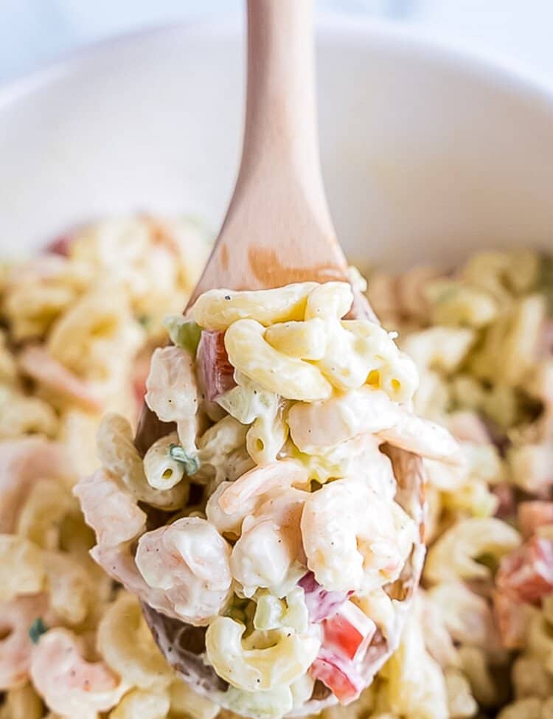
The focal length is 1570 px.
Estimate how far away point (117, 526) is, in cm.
36.5
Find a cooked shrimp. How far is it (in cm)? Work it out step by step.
Position in the image: (367, 419)
Opposite edges: (289, 414), (456, 442)
Size in the image = sqrt((456 - 289)^2 + (442 - 414)^2) = 169 px
True size: about 3.8 cm
Distance from the camera = focal length * true size / size in the image = 1570 * 3.8 / 169 = 35.3 cm
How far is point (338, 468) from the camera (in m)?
0.364
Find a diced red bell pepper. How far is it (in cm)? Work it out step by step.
Position in the image: (215, 365)
Opposite edges: (211, 332), (219, 396)
Size in the image = sqrt((219 - 211)^2 + (396 - 332)^2) = 64 px
True size: about 1.5 cm
Distance from the camera = focal length * true size / size in the image = 1570 * 1.5 / 64 = 36.8 cm
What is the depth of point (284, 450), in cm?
36.1
